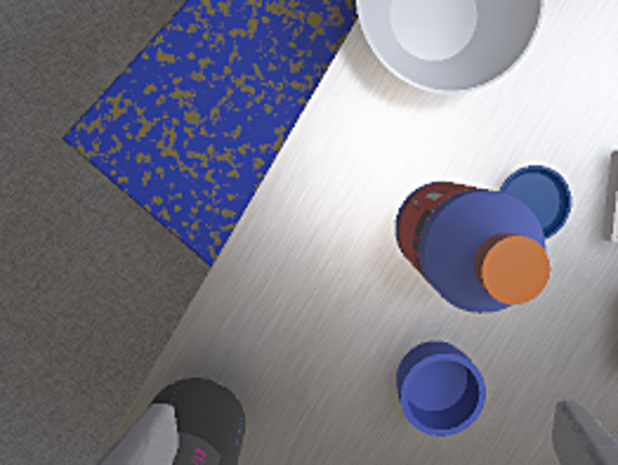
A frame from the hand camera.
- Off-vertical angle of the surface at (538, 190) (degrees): 89°
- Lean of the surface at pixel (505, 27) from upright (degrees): 28°
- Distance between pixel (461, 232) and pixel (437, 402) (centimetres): 18 cm
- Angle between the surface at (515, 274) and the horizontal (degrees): 0°
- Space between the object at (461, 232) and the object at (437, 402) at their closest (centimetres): 5 cm
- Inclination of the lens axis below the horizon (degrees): 82°
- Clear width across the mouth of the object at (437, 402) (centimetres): 5 cm
